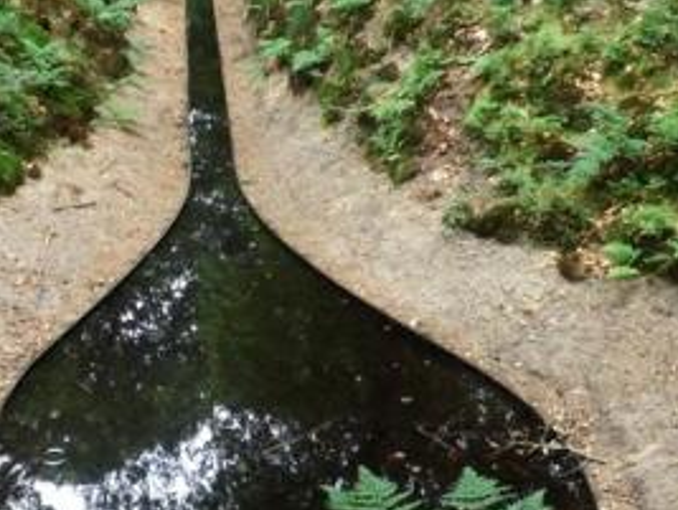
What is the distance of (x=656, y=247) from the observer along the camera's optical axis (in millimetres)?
11350

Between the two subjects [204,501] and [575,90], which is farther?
[575,90]

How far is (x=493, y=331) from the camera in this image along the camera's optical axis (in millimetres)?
11513

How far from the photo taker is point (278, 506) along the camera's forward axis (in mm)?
9401

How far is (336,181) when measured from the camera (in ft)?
48.0

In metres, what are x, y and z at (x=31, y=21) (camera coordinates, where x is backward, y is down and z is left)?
(-15.77, -3.58, 4.68)

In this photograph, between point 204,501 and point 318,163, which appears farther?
point 318,163

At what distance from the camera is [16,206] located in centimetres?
1270

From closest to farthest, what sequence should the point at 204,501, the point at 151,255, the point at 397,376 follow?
the point at 204,501 → the point at 397,376 → the point at 151,255

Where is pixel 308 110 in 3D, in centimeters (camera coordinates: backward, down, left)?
(-1633, -221, 48)

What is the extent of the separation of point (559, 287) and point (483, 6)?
17.7 feet

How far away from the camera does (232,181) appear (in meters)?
15.5

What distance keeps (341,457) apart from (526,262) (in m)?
3.39

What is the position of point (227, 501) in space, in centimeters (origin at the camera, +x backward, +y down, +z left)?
(-949, 216, 100)

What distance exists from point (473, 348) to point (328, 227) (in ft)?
10.6

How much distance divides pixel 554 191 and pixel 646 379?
2794 millimetres

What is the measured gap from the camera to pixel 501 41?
14.7 metres

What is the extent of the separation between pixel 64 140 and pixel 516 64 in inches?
239

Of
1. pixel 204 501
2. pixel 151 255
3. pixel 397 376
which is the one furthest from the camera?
pixel 151 255

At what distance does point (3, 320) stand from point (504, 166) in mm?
6098

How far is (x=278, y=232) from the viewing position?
1413cm

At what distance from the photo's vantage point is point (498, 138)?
13.4 m

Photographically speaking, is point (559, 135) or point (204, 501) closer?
point (204, 501)
